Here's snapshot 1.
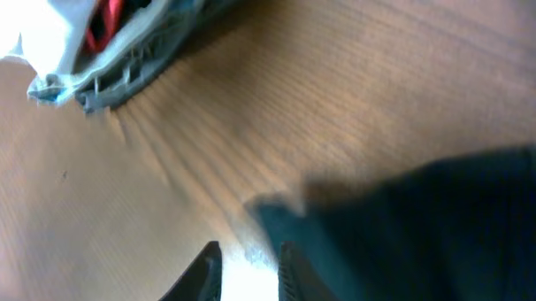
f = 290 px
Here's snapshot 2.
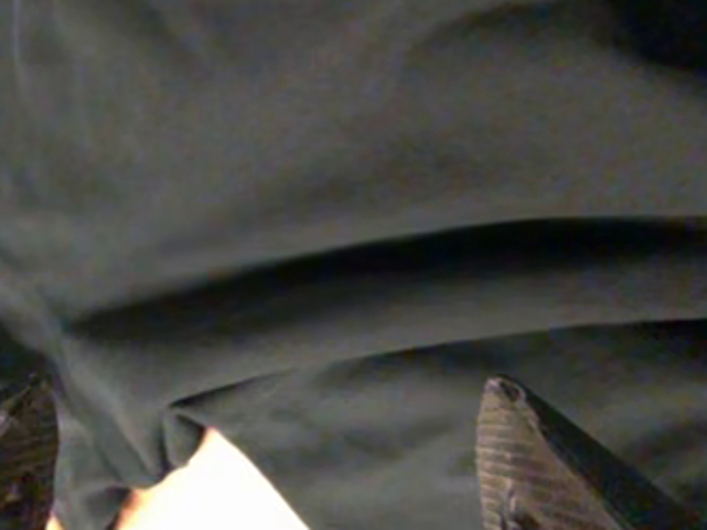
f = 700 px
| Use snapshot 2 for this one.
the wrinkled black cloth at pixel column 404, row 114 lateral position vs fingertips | 4 cm to the right |
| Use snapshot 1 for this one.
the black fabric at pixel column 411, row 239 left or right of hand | right |
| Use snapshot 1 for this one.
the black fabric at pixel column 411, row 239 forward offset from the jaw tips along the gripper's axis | 6 cm |
